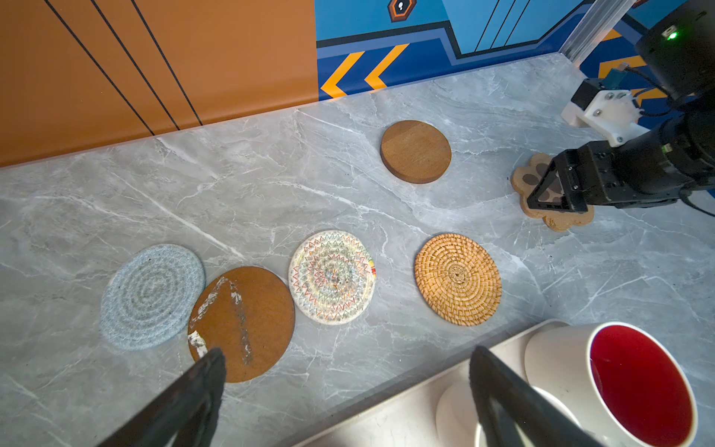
> What's the sideways correction so the jaws line up with the wooden disc at column 415, row 151? A rough figure will do. Answer in a sentence.
In the left-right direction, the wooden disc at column 415, row 151 is displaced from the claw by 107 millimeters right.
> Sideways move to line up with the rattan coaster at column 455, row 267, please. A rough figure will do. Answer in a sentence.
The side offset from the fingertips to the rattan coaster at column 455, row 267 works out to 138 millimeters right.
> How far do I need to slide sideways to line up with the scuffed brown disc at column 242, row 320? A rough figure will do. Answer in a sentence.
To be in line with the scuffed brown disc at column 242, row 320, the fingertips should slide 112 millimeters left.
> Tell the distance of the fingers tips to the pale blue-grey woven round at column 155, row 289. A rough figure will do. Answer in a sentence.
The separation between the fingertips and the pale blue-grey woven round at column 155, row 289 measures 286 millimeters.
